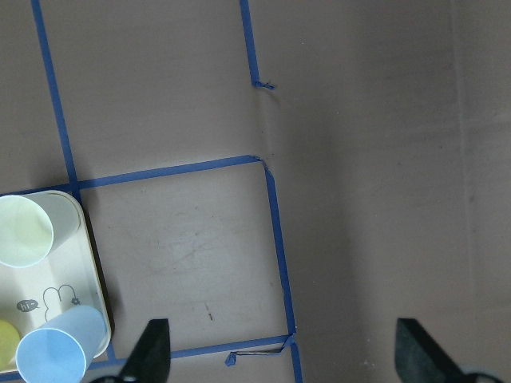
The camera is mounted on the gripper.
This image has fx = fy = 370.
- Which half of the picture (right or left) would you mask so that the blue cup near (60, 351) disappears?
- Left
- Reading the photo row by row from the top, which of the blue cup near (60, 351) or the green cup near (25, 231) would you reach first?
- The green cup
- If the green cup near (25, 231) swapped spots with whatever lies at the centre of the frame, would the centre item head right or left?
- Left
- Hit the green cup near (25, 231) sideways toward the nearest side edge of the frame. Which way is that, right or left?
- Left
